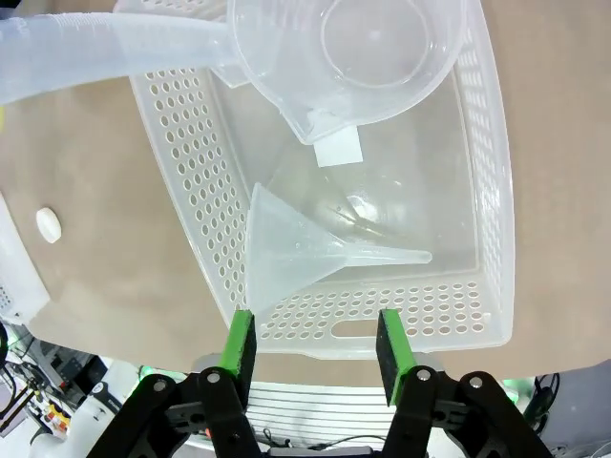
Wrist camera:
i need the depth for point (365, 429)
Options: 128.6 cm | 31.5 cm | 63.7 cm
63.7 cm
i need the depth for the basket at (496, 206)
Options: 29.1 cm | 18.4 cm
18.4 cm
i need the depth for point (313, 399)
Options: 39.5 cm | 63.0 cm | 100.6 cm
63.0 cm
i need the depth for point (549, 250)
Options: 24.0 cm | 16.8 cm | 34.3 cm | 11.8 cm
24.0 cm
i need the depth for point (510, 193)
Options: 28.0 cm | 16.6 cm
16.6 cm
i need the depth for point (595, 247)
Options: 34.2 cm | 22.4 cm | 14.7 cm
22.4 cm
